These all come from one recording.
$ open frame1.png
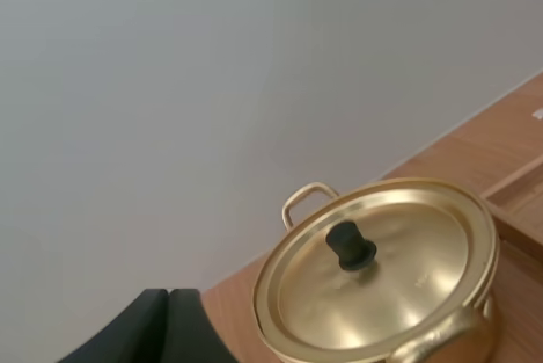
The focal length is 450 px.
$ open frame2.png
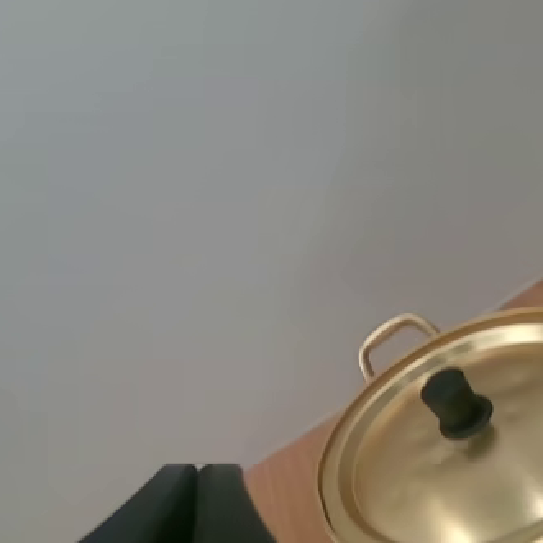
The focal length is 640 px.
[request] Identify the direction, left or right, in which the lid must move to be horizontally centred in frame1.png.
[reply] left
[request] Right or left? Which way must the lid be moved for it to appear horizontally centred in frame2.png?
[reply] left
